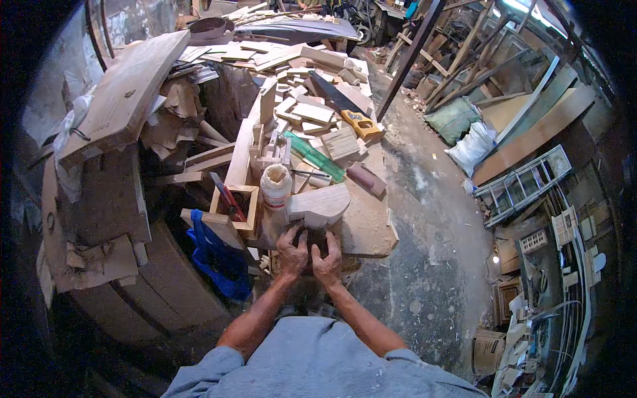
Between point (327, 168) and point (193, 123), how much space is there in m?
0.633

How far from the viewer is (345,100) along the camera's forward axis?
2.481 feet

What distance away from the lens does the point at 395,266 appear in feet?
5.011

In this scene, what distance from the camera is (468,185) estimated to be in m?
2.036

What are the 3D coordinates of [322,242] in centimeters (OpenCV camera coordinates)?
(-0.2, 10.1, 54.5)

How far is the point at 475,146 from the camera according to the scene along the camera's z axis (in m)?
1.819

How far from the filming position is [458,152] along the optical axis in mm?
2017

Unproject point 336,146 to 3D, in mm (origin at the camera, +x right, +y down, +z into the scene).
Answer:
(44, -194, 652)

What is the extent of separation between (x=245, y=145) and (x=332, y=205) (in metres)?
0.302

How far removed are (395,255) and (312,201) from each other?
1.324m

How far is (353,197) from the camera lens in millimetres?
636

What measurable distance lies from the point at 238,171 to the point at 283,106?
374 mm

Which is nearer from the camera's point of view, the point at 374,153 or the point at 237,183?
the point at 237,183

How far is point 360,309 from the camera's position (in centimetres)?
41.1

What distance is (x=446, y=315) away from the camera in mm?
1402

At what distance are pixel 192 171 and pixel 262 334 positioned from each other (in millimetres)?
674

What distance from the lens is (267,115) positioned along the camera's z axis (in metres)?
0.602

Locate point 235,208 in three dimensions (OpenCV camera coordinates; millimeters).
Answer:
(-215, 8, 465)

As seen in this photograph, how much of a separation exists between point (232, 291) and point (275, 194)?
376 millimetres
